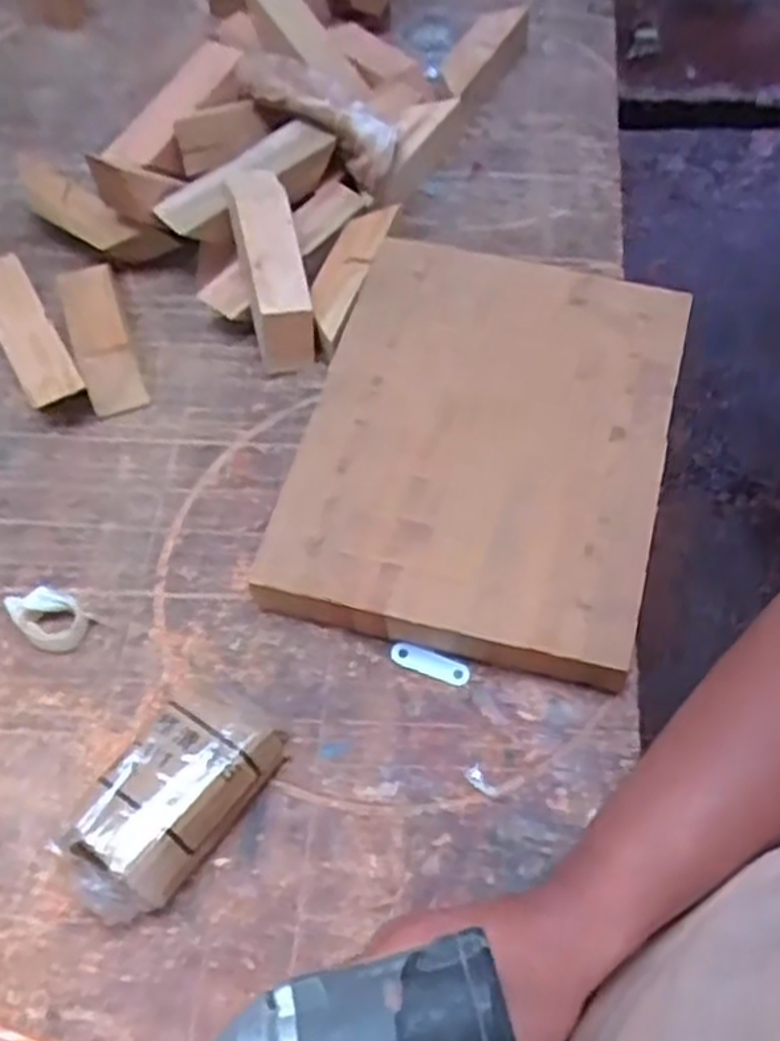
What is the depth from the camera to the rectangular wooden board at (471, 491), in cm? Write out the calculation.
Edges: (522, 259), (434, 649)
Actual span parallel to the image plane ≈ 30.0 cm
Span in the image = √((522 - 434)² + (649 - 259)²) = 400 px
Focal length ≈ 910 px
Depth = focal length × actual span / span in the image = 910 × 30.0 / 400 = 68.2 cm
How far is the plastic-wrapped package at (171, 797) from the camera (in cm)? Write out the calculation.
Edges: (241, 710), (84, 905)
Actual span parallel to the image plane ≈ 15.1 cm
Span in the image = √((241 - 84)² + (905 - 710)²) = 250 px
Depth = focal length × actual span / span in the image = 910 × 15.1 / 250 = 55.0 cm
